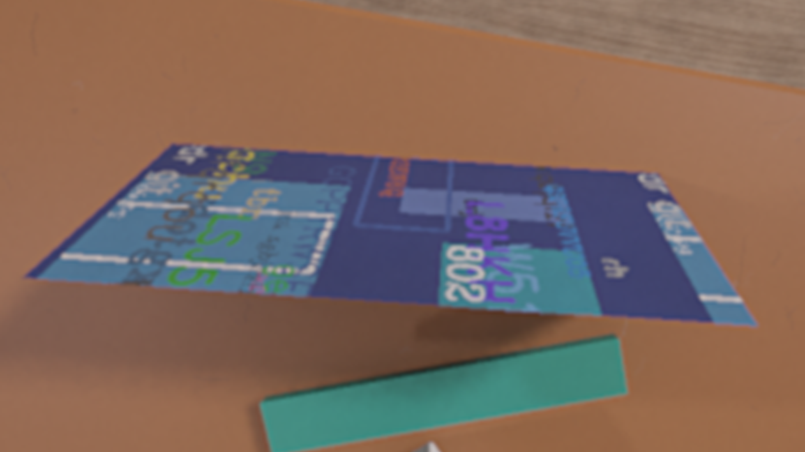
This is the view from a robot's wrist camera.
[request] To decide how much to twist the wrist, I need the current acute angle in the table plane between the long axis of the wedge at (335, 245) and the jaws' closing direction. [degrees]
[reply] around 2 degrees
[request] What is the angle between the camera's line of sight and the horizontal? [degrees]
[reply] around 84 degrees
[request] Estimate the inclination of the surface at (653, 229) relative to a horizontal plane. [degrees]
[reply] around 66 degrees
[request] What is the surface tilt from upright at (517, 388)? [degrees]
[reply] around 90 degrees
